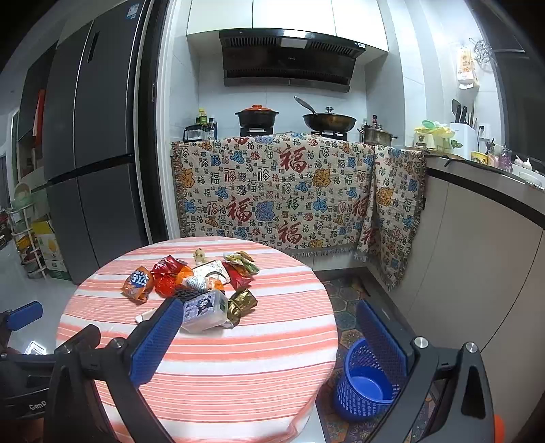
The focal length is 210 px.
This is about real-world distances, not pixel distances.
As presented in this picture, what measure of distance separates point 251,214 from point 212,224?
195 mm

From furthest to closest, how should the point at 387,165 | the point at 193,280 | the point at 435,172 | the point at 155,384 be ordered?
the point at 387,165 > the point at 435,172 > the point at 193,280 > the point at 155,384

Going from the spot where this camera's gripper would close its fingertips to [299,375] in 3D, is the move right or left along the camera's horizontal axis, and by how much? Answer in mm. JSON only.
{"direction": "right", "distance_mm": 43}

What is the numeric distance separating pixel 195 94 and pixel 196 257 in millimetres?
1214

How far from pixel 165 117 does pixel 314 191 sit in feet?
2.50

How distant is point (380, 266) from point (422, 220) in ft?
1.13

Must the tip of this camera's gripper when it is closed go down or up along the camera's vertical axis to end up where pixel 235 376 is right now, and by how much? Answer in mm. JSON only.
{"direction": "down", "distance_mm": 178}

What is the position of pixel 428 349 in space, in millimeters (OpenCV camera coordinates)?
(63, 45, 56)

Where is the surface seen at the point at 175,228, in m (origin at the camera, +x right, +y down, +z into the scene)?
(-0.456, -0.034, 0.932)

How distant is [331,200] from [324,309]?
67.2 centimetres

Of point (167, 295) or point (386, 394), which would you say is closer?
point (167, 295)

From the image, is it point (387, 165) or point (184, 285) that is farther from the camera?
point (387, 165)

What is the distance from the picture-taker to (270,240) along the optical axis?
3.365 ft

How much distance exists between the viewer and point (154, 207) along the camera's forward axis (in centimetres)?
85.3

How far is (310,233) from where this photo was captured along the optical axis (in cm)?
102.7

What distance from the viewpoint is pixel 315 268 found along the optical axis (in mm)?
1144

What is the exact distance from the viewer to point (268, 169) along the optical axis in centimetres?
87.4

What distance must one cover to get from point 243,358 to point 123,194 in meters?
0.91

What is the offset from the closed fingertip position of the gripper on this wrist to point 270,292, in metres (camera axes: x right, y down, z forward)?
(0.000, 0.091, 0.328)

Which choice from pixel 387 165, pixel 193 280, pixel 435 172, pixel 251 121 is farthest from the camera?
pixel 251 121

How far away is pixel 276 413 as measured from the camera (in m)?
0.20

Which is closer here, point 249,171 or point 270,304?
point 270,304

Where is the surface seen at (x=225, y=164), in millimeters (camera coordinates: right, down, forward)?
(-195, -306, 859)

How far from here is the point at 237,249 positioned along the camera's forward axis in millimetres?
639

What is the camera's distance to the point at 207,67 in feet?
3.67

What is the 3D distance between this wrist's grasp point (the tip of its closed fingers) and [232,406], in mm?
223

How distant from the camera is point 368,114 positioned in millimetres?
1318
